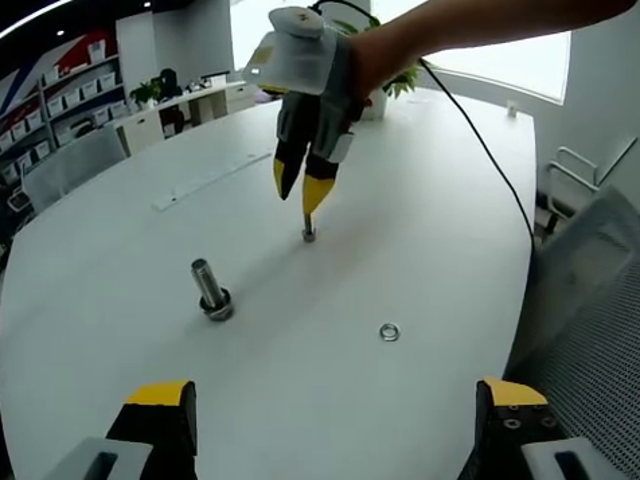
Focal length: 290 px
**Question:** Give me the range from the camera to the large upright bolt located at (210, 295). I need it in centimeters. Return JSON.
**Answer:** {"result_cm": 25.6}

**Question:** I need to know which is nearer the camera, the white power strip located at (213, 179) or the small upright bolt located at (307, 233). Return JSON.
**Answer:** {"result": "small upright bolt"}

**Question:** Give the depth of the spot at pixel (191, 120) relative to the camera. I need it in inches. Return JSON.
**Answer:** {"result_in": 117.0}

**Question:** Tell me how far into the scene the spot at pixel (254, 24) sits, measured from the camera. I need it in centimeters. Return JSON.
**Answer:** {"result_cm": 287.1}

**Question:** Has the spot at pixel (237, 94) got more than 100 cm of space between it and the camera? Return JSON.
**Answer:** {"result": true}

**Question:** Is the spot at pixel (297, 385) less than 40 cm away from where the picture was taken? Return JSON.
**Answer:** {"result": true}

